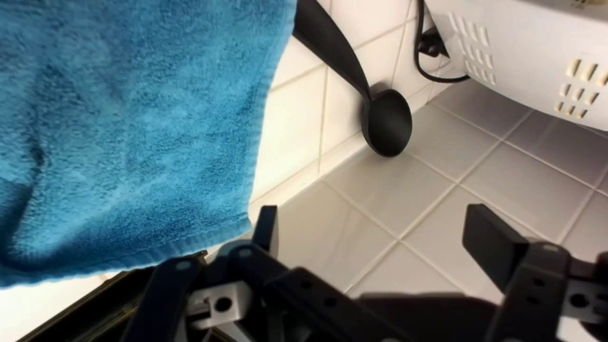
The picture puts the black ladle at (389, 123) at a depth of 38.7 centimetres.
The picture puts the cloth at (157, 133) at a depth of 19.4 centimetres.
The picture puts the spot at pixel (34, 61) at a depth of 13.4 centimetres.
The picture puts the spot at pixel (511, 92) at a depth of 36.6 centimetres.
